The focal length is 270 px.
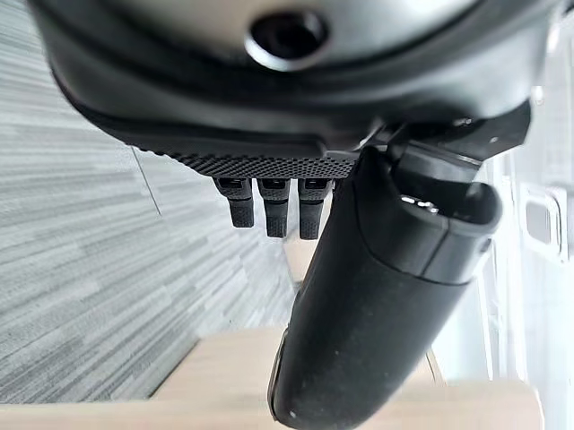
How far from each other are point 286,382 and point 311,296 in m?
0.031

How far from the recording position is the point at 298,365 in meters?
0.075

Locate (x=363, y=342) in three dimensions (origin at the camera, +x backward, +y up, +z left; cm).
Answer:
(-6.5, -2.8, -1.5)

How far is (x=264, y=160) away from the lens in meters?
0.083

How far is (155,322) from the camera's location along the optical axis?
0.836 m

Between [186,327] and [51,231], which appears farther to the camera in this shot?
[186,327]

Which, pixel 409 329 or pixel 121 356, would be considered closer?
pixel 409 329

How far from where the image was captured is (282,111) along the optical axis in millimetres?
49

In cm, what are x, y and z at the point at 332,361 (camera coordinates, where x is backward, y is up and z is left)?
(-6.9, -3.4, -0.8)

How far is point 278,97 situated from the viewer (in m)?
0.046

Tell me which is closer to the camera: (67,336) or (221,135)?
(221,135)

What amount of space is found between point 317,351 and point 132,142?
2.54 inches

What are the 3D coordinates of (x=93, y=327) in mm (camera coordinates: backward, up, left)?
(-672, -250, 507)

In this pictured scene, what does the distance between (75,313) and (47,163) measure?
363 millimetres

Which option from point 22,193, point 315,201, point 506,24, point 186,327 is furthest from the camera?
point 186,327

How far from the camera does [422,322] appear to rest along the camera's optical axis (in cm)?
6.0

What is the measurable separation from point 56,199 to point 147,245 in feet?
0.864

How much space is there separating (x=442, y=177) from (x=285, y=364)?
65mm

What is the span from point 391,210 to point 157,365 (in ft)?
3.180

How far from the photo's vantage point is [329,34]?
0.126 feet

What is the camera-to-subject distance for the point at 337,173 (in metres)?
0.098

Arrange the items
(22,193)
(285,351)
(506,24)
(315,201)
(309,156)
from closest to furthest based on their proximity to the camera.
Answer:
(506,24) → (309,156) → (285,351) → (315,201) → (22,193)

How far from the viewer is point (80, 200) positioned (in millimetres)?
703
